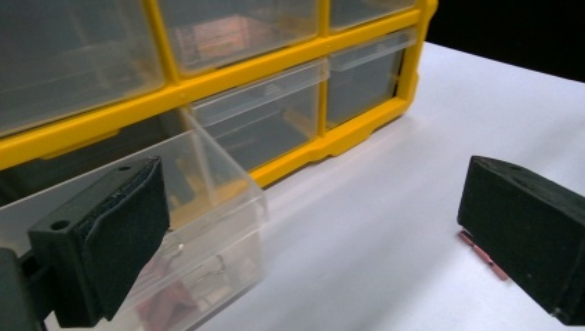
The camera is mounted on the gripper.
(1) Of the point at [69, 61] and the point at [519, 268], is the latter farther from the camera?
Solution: Nope.
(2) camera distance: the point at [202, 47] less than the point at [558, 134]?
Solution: Yep.
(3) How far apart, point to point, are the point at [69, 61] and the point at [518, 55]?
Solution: About 0.903 m.
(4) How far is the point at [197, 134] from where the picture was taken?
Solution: About 0.178 m.
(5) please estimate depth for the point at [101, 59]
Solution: About 0.154 m.
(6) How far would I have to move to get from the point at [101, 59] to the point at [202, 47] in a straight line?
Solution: About 0.055 m.
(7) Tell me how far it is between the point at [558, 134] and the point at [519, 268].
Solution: About 0.352 m.
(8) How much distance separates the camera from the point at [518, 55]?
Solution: About 0.724 m.
